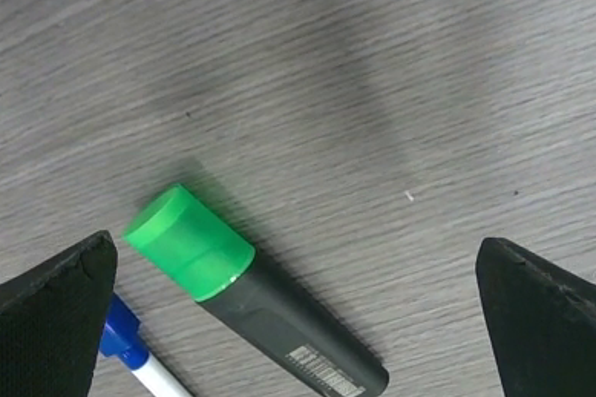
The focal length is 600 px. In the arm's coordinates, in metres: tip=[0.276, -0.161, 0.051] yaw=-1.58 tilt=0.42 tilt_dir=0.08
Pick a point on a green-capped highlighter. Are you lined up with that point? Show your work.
Green-capped highlighter: pixel (238, 282)
Spot straight below the gripper: (308, 174)
Error right in the picture ≈ -0.021 m
Error up in the picture ≈ -0.030 m
Picture right, in the arm's axes = (cos(yaw), sin(yaw)) = (cos(-1.58), sin(-1.58)) = (-0.009, -1.000)
Picture up, in the arm's axes = (-sin(yaw), cos(yaw)) = (1.000, -0.009)
Move = error right · picture right + error up · picture up = -0.021 · (-0.009, -1.000) + (-0.030) · (1.000, -0.009) = (-0.030, 0.021) m
Goal = tip + move = (0.276, -0.161) + (-0.030, 0.021) = (0.246, -0.140) m
Length of the move = √((-0.030)² + 0.021²) = 0.037 m
Lined up (within 0.02 m)? 0.037 ≥ 0.02, so no
